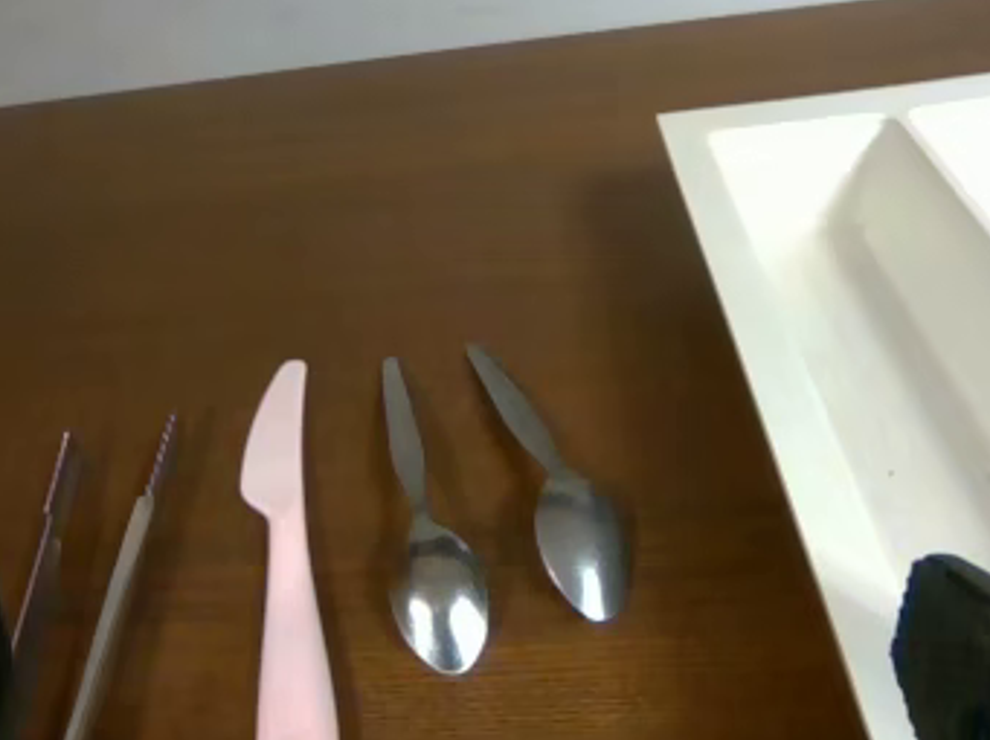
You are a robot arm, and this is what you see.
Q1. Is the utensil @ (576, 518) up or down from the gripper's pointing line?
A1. In the tool frame, the vertical direction toward the utensil @ (576, 518) is down.

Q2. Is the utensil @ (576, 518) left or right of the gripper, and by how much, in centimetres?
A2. The lateral shift required before the jaws line up with the utensil @ (576, 518) is 3.6 centimetres to the right.

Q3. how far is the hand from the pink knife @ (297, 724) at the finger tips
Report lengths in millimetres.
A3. The straight-line distance between the gripper tips and the pink knife @ (297, 724) is 182 millimetres.

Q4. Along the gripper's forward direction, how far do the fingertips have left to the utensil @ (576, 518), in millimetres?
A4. The along-axis distance from the fingertips to the utensil @ (576, 518) works out to 152 millimetres.

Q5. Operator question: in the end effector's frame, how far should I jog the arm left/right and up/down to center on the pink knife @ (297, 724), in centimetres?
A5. To line the gripper up with the pink knife @ (297, 724) in its own frame, it should move 4.2 centimetres to the left and 14.4 centimetres down.

